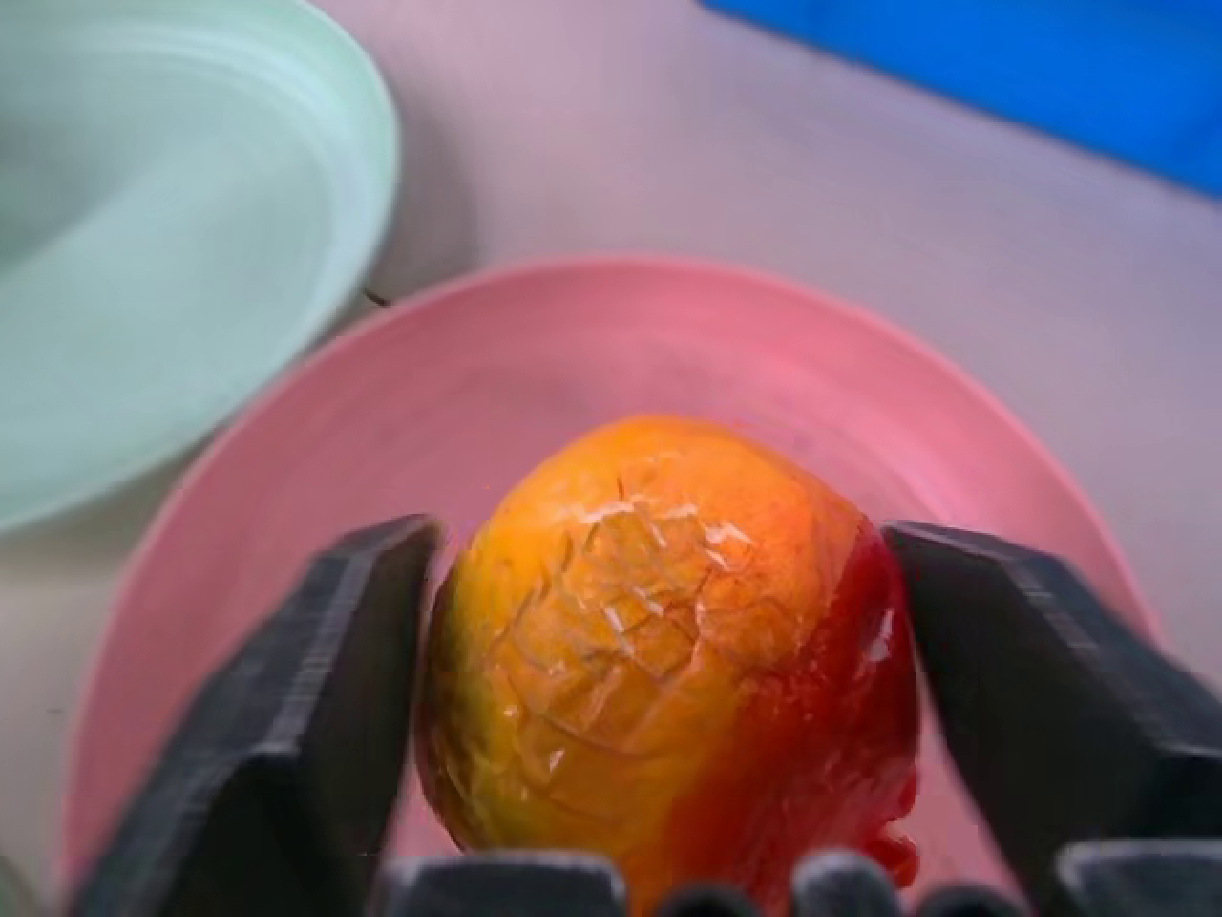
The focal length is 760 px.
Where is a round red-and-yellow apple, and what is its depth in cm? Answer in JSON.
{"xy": [669, 650], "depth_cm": 7.6}
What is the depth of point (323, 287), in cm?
19.4
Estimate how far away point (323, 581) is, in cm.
7.5
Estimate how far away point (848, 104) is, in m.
0.249
